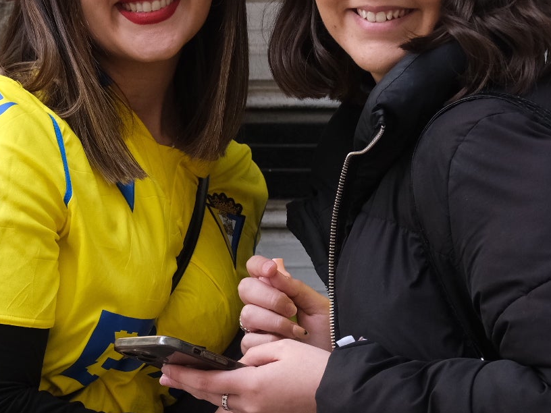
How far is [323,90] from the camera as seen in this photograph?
2.31 m

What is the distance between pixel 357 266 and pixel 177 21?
2.62 feet

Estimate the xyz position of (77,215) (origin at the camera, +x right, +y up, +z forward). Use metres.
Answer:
(-0.40, -0.02, 1.87)

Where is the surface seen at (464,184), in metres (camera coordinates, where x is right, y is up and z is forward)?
(0.30, 0.04, 1.48)

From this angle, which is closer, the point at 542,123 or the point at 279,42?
the point at 542,123

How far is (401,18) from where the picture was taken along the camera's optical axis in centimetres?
185

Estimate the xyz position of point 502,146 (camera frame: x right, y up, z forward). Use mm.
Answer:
(356, 94, 1476)

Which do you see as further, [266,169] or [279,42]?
[266,169]

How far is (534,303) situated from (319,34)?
1.04m

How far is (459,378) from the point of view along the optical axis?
1465 mm

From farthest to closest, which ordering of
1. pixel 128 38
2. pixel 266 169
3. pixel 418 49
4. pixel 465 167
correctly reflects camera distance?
pixel 266 169 → pixel 128 38 → pixel 418 49 → pixel 465 167

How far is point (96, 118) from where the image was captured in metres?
1.97

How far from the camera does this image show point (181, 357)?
183 centimetres

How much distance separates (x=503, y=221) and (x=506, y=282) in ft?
0.30

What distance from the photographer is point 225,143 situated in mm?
2331

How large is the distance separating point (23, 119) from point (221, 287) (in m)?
0.64

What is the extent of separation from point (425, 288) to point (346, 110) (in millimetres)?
722

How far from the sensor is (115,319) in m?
1.95

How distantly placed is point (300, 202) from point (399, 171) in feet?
1.70

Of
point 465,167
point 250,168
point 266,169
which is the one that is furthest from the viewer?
point 266,169

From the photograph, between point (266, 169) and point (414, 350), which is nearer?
point (414, 350)

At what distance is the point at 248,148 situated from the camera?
8.60 ft

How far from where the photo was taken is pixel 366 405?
4.90ft
